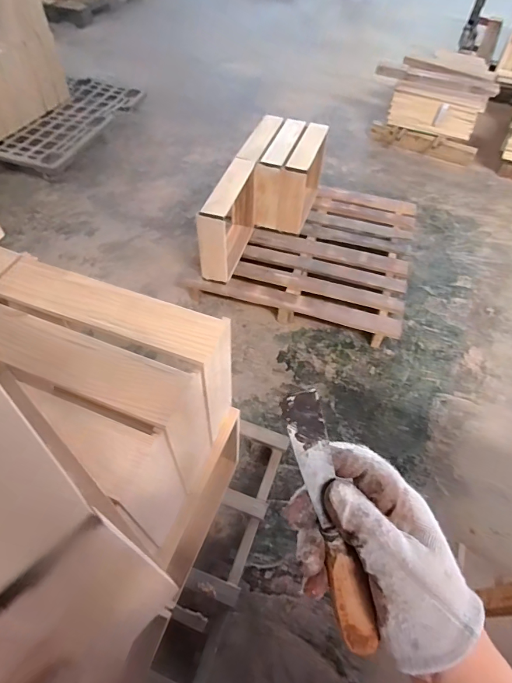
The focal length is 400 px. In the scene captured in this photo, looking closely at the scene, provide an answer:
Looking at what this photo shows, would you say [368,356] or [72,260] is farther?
[72,260]

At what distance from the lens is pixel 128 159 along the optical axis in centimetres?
223.8

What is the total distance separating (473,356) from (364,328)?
1.579 feet

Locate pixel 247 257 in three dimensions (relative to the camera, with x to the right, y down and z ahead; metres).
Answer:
(-0.039, -0.388, 1.845)

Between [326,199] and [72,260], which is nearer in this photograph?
[72,260]

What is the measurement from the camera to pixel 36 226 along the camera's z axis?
2025mm

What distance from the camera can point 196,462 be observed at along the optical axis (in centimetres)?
88.1

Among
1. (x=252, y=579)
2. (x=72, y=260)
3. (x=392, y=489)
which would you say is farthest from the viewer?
(x=72, y=260)

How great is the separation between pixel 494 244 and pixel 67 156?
2367 millimetres

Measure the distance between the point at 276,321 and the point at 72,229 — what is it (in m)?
1.164

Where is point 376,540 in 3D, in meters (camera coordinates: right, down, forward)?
(0.070, 0.116, 0.233)

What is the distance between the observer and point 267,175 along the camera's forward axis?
1714 millimetres

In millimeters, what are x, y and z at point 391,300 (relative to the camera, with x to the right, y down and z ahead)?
(596, -181, 1760)

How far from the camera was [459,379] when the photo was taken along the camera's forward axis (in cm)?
164.3

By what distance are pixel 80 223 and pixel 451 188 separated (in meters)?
2.124

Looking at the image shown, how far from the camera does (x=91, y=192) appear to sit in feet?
7.026

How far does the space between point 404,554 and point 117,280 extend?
185.3cm

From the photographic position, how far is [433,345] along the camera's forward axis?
173.8 centimetres

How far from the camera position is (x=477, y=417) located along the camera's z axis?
151.1 cm

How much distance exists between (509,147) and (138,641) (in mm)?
2903

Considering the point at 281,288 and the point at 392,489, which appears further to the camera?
the point at 281,288

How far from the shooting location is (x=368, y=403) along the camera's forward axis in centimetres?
156.4

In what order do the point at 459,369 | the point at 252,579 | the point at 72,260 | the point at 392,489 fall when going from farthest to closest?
the point at 72,260
the point at 459,369
the point at 252,579
the point at 392,489
